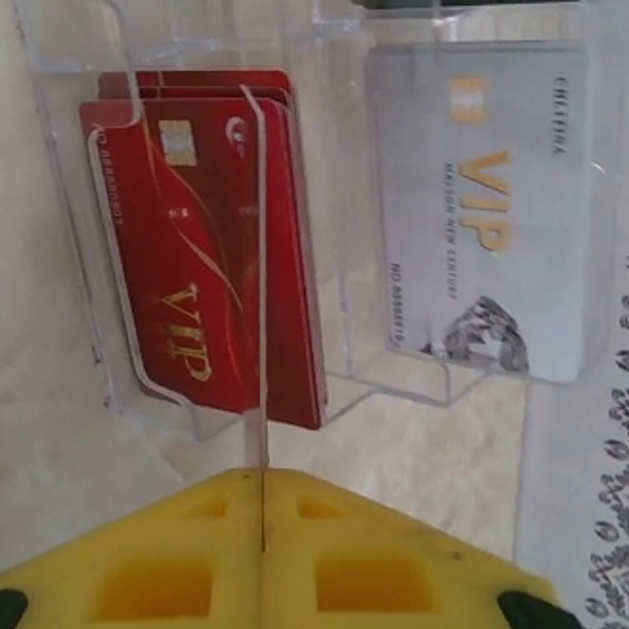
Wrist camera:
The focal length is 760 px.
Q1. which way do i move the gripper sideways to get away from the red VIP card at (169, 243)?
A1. right

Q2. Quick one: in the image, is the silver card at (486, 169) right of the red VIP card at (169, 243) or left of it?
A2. right

